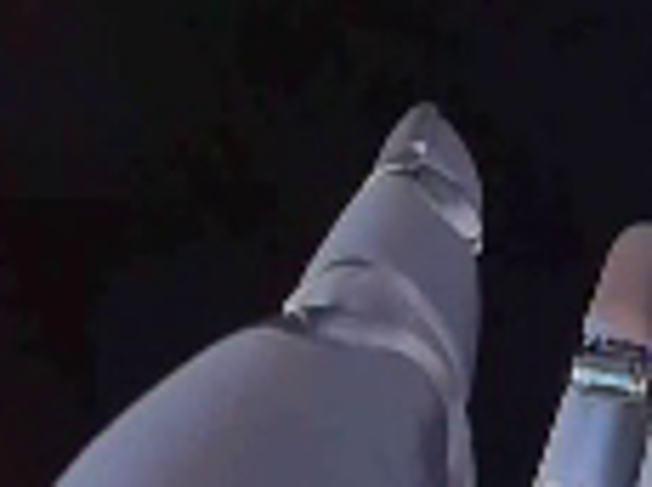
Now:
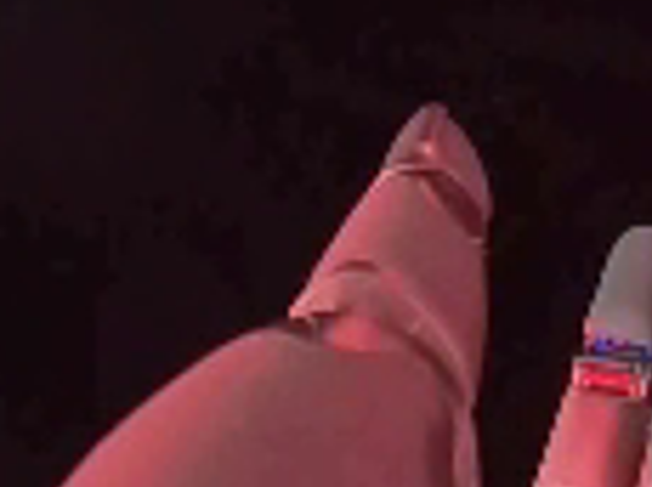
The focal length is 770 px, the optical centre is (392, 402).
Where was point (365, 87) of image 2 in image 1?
[380, 43]
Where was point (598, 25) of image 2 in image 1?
out of view
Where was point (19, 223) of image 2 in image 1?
[43, 186]
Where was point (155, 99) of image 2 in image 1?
[175, 58]
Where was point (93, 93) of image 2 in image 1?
[113, 55]
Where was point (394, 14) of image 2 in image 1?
out of view
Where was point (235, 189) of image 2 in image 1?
[257, 143]
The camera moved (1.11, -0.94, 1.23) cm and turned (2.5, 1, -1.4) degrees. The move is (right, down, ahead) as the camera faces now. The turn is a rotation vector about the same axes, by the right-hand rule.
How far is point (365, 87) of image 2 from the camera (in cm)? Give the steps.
In image 1: (380, 43)
Lens distortion: too large to triangulate
Depth by eye ≈ 67.6 cm
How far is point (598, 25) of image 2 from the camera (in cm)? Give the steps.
In image 1: out of view, so can't triangulate
Depth by eye ≈ 64.8 cm
